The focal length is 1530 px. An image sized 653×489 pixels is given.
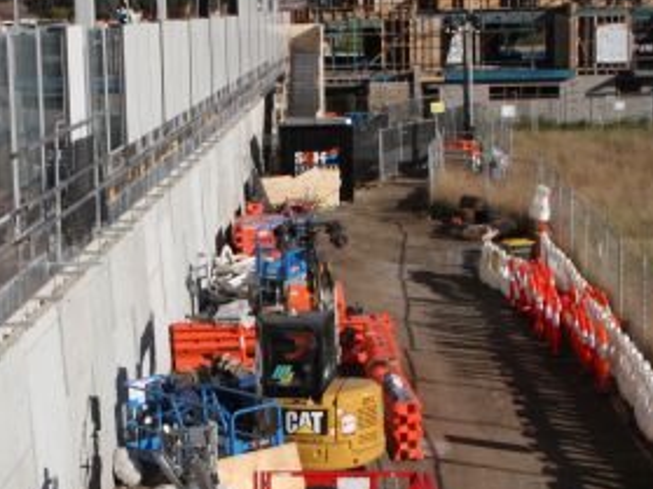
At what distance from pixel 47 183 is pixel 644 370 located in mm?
8122

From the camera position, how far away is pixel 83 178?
53.5 ft

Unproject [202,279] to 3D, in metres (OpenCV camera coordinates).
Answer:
(-1.95, 0.55, 23.94)

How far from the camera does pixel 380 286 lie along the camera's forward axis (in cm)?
2938

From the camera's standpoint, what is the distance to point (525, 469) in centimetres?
1735

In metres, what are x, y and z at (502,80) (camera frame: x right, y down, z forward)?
(8.43, -7.87, 74.11)

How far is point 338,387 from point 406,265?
15.1 m

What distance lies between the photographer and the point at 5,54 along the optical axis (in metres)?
12.7

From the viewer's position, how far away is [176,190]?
2269 cm

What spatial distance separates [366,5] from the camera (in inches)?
3085

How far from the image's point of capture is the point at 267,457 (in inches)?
571

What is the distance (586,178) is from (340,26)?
113ft

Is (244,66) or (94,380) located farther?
(244,66)

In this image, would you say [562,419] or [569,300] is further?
[569,300]

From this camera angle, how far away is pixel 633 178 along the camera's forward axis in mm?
44959

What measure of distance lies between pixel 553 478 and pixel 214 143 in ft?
48.1

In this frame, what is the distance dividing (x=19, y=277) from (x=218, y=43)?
20323 mm

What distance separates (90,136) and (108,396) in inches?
118

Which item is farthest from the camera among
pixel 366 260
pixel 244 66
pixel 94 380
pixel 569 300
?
pixel 244 66

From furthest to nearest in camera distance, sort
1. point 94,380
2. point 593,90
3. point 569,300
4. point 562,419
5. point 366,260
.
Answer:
1. point 593,90
2. point 366,260
3. point 569,300
4. point 562,419
5. point 94,380

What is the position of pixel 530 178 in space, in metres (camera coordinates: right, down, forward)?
(5.53, -1.78, 41.84)

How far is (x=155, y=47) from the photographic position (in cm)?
2246

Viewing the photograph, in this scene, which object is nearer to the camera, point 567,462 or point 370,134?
point 567,462
